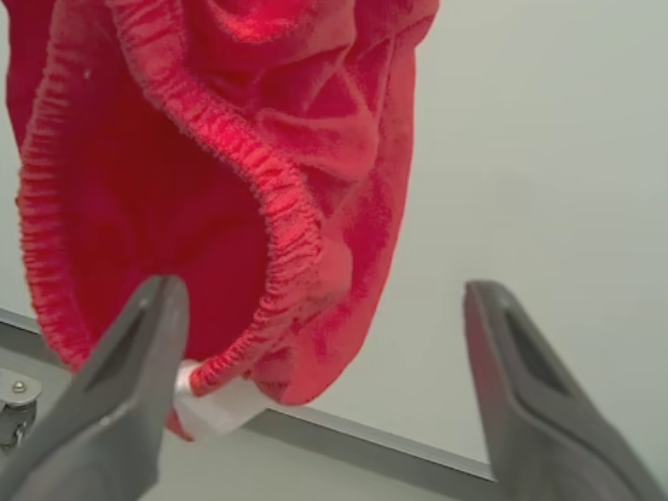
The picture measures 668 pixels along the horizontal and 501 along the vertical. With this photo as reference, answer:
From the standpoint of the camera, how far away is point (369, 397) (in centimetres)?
81.1

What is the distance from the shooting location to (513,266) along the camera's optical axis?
70.9 centimetres

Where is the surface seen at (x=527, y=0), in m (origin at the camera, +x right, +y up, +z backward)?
(0.170, 0.221, -0.621)

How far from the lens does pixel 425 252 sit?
72.9 centimetres

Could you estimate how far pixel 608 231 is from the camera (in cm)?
67.7

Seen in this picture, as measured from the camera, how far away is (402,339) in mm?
772

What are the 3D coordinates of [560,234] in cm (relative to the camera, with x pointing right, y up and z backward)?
(21.8, 1.6, -68.9)

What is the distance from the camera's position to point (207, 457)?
0.84 meters

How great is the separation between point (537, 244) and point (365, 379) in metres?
0.24

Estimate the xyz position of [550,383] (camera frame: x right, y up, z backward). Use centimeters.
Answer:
(2.7, -1.7, -8.9)

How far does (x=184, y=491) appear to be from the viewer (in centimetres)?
79.3

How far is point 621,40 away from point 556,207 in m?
0.16

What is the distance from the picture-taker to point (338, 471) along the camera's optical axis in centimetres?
86.2

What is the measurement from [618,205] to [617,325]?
0.12m

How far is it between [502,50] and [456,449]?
439 mm

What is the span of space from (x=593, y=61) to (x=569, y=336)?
272mm

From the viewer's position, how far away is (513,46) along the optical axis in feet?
2.09

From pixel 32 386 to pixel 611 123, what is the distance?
2.213 ft
